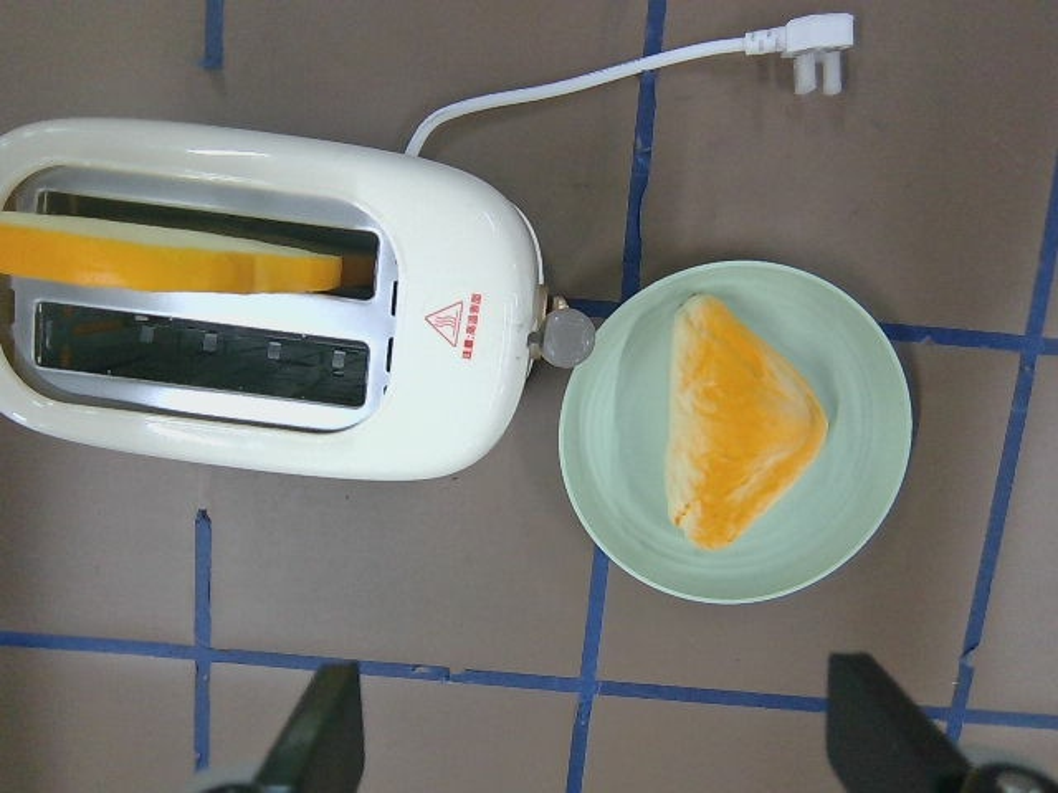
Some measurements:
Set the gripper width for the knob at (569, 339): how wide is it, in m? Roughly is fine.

0.02

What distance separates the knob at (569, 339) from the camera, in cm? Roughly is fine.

31

